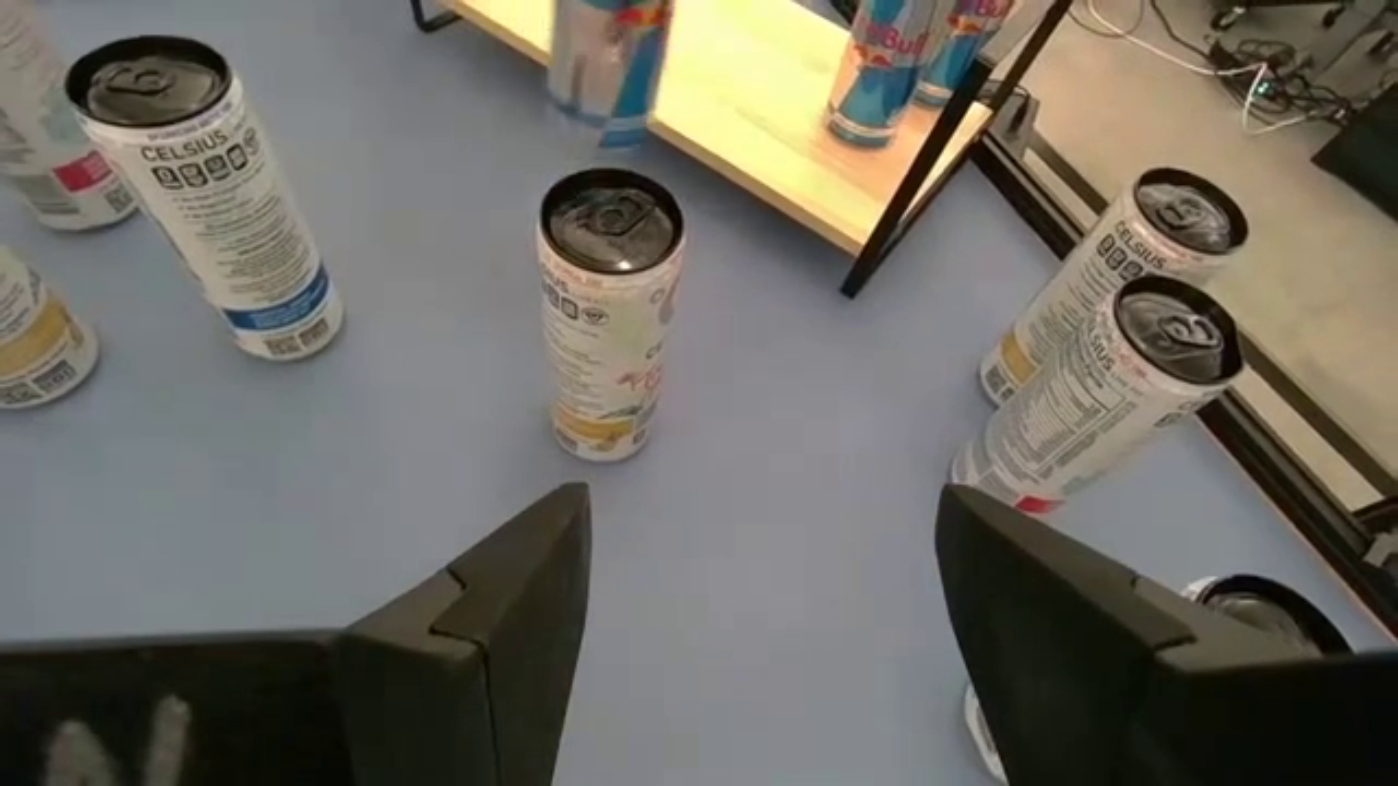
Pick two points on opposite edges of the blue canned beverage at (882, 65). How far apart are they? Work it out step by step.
Physical size ≈ 5.0 cm
Opposite edges: (844, 53), (918, 77)
Apparent size = √((918 - 844)² + (77 - 53)²) = 78 px
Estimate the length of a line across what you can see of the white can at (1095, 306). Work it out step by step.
Physical size ≈ 15.5 cm
Opposite edges: (1000, 402), (1215, 187)
Apparent size = √((1215 - 1000)² + (402 - 187)²) = 304 px
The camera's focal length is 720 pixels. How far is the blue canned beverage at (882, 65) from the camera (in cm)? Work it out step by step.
Distance = focal length × physical size / apparent size = 720 × 5.0 / 78 = 46.2 cm
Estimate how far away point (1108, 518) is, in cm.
41.5
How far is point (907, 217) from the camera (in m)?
0.466
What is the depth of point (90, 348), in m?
0.360
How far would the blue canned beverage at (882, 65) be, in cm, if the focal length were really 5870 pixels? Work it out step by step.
Distance = focal length × physical size / apparent size = 5870 × 5.0 / 78 = 376.3 cm
